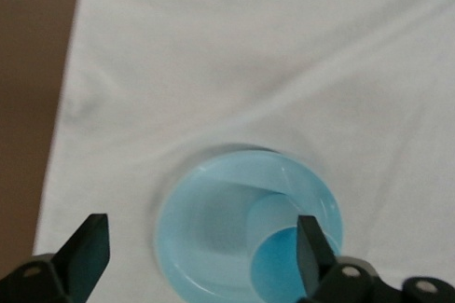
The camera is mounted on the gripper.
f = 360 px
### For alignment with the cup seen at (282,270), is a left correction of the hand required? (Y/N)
N.

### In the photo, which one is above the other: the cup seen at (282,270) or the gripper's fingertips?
The gripper's fingertips.

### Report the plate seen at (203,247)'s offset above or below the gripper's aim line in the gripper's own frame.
Down: 10.1 centimetres.

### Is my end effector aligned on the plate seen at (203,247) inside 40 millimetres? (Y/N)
N.

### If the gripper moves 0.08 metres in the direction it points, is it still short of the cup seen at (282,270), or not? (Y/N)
Y.

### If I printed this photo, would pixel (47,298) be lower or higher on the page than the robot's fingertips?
Lower.

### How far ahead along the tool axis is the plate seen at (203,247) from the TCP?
19.1 centimetres.

